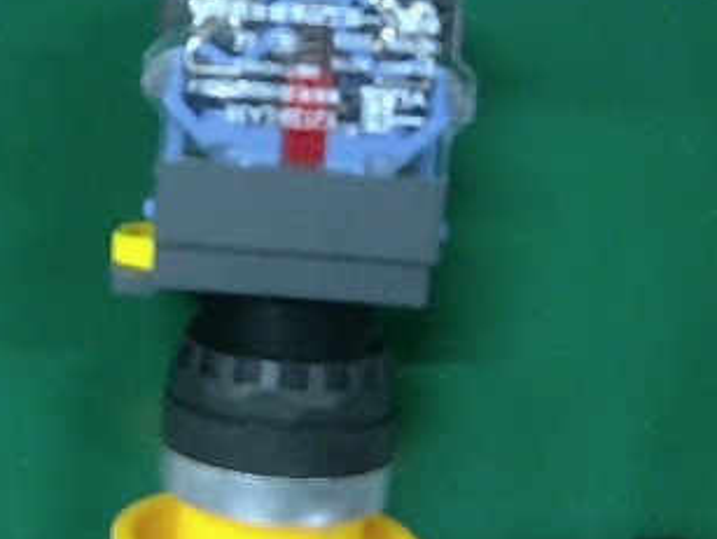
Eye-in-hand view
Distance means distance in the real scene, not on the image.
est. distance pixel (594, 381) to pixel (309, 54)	0.060 m
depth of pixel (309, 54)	0.128 m
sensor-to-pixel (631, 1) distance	0.141 m
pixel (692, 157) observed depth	0.145 m
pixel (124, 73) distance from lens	0.140 m
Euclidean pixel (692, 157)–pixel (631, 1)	0.022 m
